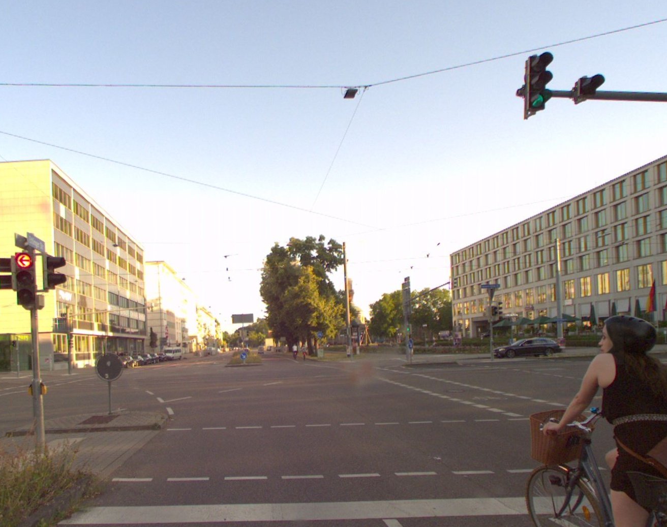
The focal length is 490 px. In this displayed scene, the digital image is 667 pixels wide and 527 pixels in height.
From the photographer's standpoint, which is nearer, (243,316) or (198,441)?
(198,441)

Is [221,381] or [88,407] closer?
[88,407]

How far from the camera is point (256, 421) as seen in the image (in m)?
10.0

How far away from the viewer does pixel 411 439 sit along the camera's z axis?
822 centimetres

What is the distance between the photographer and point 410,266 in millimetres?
27620

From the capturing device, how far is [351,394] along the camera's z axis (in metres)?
15.5

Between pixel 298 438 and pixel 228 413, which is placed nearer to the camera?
pixel 298 438

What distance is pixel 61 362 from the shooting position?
5083cm

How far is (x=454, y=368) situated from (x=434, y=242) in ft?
20.5

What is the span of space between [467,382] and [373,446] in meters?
11.2

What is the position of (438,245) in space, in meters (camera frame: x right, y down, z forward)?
(4.34, -0.66, 23.24)

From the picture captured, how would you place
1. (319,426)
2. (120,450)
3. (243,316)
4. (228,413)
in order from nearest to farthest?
(120,450), (319,426), (228,413), (243,316)

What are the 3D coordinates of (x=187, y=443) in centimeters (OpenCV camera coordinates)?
(-241, 291, 754)

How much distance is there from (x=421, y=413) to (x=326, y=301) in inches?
1980

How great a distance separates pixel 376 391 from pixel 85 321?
179 feet

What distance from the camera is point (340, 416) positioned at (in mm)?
10827

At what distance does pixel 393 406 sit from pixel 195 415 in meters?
4.97

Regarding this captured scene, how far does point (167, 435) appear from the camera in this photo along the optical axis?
8350 mm

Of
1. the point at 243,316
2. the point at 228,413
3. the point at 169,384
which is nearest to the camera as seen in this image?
the point at 228,413

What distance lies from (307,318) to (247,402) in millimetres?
49842

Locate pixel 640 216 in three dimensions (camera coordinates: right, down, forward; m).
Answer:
(39.65, -5.31, 76.63)

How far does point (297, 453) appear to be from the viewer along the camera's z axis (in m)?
6.97

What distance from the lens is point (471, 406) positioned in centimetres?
1245
